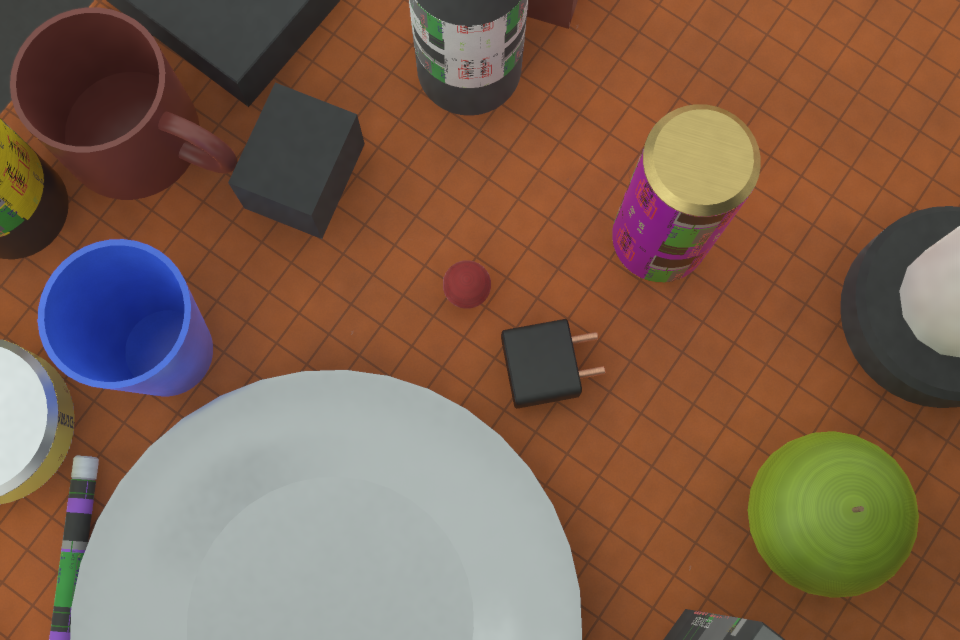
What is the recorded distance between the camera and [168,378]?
0.59 meters

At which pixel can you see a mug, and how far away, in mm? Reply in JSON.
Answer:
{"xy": [105, 97], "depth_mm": 685}

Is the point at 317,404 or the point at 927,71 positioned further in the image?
the point at 927,71

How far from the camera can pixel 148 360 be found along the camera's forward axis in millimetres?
654

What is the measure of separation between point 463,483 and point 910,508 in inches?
8.70

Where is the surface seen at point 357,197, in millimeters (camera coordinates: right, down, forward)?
(-68, -68, 677)

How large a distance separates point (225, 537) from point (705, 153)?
0.31m

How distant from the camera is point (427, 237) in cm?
67.3

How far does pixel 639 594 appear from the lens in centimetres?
63.4

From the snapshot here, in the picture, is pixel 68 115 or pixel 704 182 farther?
pixel 68 115

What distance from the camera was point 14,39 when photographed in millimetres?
1676

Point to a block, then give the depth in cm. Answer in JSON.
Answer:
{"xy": [298, 160], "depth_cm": 63.4}

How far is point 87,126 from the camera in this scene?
2.235 ft

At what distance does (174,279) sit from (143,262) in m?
0.02

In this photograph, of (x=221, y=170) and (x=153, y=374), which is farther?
(x=221, y=170)

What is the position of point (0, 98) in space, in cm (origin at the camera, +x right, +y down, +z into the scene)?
(-65.6, -30.3, 165.9)

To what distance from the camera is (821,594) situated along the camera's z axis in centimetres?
59.1

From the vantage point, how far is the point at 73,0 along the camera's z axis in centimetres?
168.9

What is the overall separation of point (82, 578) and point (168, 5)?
308 millimetres
